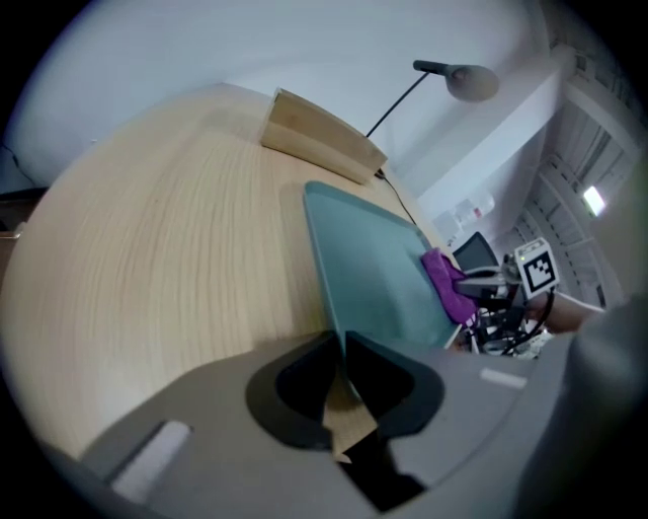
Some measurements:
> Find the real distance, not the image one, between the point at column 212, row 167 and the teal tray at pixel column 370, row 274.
~208 millimetres
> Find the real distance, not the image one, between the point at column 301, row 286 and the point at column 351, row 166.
~259 millimetres
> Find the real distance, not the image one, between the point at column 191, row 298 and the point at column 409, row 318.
~209 millimetres
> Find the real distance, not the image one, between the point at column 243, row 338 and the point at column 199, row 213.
~99 millimetres
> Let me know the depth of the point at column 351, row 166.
Approximately 268 millimetres.
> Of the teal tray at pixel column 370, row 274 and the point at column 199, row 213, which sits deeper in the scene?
The teal tray at pixel column 370, row 274 lies farther out.
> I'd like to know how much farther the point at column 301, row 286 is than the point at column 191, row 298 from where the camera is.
Estimated 47 millimetres.
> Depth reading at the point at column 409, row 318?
Somewhere near 165 millimetres.
